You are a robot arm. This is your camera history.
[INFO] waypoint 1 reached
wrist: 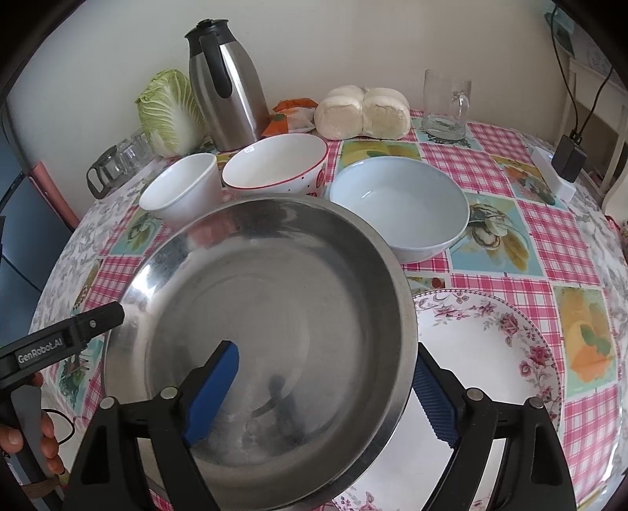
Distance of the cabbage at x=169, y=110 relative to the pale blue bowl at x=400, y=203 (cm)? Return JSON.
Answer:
{"estimate_cm": 47.2}
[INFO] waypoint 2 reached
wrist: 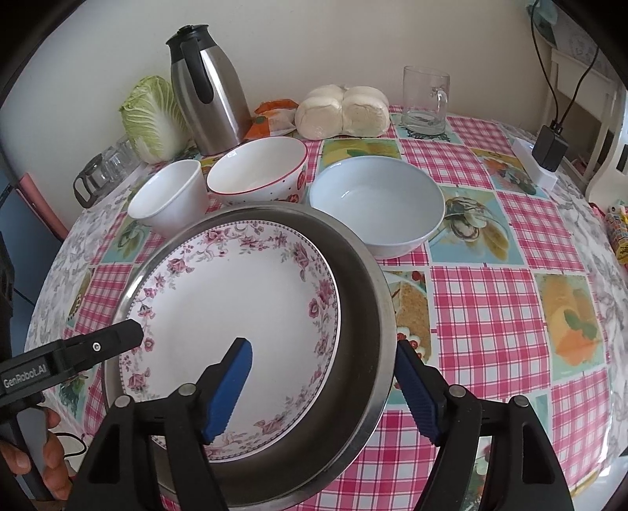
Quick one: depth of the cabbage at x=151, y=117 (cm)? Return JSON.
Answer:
{"estimate_cm": 31.5}
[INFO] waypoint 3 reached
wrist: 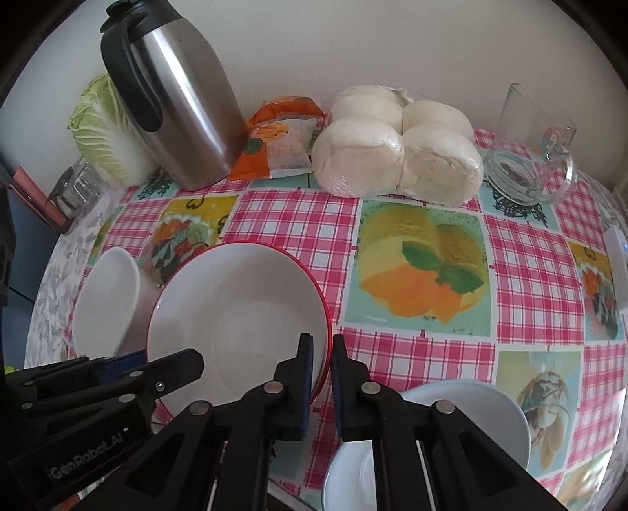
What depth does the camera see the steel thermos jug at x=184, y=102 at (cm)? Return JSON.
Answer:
{"estimate_cm": 16.6}
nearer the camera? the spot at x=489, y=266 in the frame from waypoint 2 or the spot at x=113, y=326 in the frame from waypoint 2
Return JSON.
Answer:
{"estimate": "spot at x=113, y=326 in the frame from waypoint 2"}
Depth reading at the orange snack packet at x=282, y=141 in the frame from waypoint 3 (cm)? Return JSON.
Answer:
{"estimate_cm": 21.0}
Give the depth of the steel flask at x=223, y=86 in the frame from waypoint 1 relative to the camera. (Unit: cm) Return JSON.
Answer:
{"estimate_cm": 25.5}
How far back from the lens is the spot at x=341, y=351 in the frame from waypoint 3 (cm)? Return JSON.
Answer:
{"estimate_cm": 10.3}
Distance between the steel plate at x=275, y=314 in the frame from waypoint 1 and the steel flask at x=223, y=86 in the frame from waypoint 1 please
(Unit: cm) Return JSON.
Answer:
{"estimate_cm": 34.1}
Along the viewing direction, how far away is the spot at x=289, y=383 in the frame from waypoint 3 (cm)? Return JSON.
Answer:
{"estimate_cm": 8.3}
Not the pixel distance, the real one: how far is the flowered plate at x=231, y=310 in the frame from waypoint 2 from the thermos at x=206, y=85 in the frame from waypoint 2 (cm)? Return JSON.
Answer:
{"estimate_cm": 33.4}
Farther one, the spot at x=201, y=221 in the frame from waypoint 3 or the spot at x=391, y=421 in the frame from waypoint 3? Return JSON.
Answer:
{"estimate": "spot at x=201, y=221 in the frame from waypoint 3"}
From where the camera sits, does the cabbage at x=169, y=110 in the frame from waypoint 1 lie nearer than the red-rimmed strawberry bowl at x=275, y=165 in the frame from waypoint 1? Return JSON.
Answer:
{"estimate": false}
